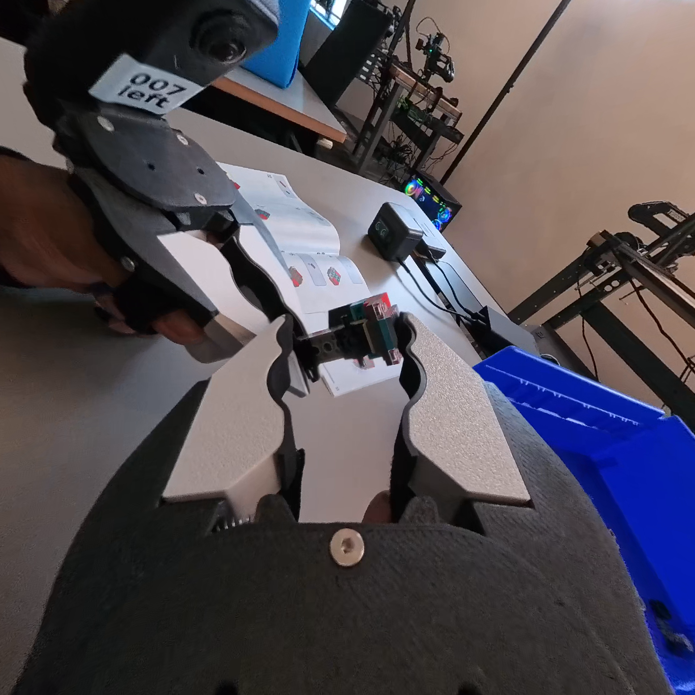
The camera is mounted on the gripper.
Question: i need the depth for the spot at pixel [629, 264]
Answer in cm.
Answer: 112.3 centimeters

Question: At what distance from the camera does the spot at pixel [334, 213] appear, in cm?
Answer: 48.6 centimeters

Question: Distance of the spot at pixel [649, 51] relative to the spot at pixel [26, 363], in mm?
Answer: 3193 millimeters

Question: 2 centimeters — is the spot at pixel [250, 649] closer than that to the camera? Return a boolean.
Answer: false

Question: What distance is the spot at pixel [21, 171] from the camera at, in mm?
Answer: 135 millimeters

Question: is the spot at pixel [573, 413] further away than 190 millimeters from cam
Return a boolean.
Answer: true

